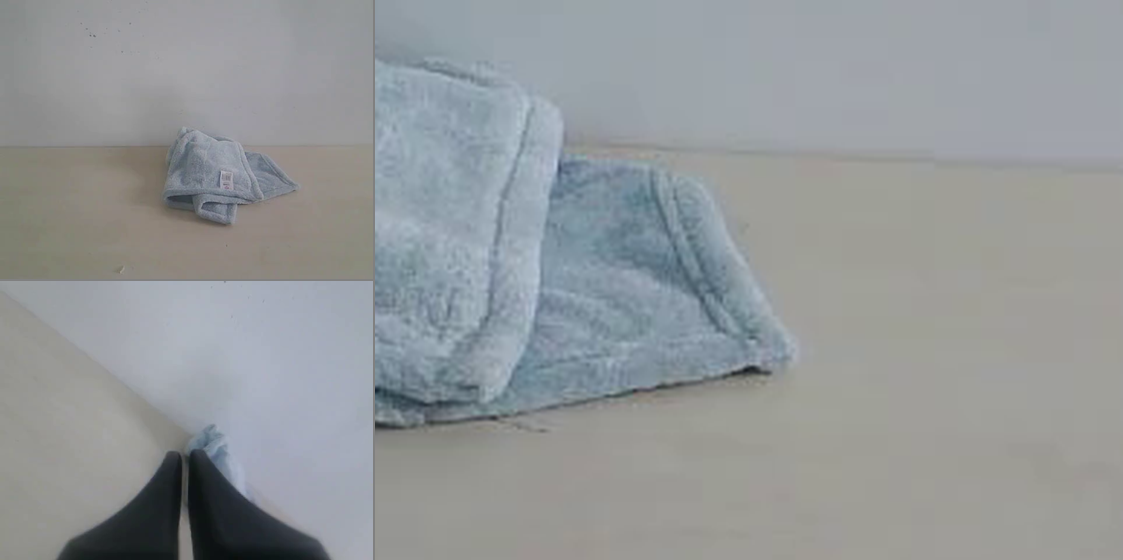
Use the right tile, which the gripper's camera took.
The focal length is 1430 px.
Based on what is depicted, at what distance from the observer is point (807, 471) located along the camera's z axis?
18.24 inches

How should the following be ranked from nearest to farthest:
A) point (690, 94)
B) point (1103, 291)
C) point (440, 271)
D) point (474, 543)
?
point (474, 543)
point (440, 271)
point (1103, 291)
point (690, 94)

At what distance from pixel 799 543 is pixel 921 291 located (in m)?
0.173

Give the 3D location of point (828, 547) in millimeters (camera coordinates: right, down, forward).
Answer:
(24, 81, 428)

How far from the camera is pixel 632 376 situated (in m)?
0.507

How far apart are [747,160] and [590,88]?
0.266ft

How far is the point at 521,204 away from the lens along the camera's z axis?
55.4cm

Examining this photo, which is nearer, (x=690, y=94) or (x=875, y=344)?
(x=875, y=344)

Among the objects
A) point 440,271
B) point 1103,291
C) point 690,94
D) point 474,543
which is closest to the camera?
point 474,543

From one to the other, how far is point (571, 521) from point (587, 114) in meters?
0.298

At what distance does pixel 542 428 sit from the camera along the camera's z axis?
19.15 inches

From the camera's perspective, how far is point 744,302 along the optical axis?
1.766 feet

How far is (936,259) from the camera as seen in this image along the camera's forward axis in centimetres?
60.2

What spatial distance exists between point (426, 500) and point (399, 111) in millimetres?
180

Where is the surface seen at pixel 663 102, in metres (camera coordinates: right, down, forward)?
(-0.040, -0.084, 0.689)

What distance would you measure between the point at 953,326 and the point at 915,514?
0.410 ft

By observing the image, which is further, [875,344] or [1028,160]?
[1028,160]

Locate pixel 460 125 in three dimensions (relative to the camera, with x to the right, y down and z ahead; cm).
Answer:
(-11.3, -6.0, 57.4)

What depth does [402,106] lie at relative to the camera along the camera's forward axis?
0.568m

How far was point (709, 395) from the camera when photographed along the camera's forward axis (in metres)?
0.504

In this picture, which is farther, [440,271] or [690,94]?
[690,94]

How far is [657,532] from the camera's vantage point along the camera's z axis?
43.5cm

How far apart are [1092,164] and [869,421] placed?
0.844 ft
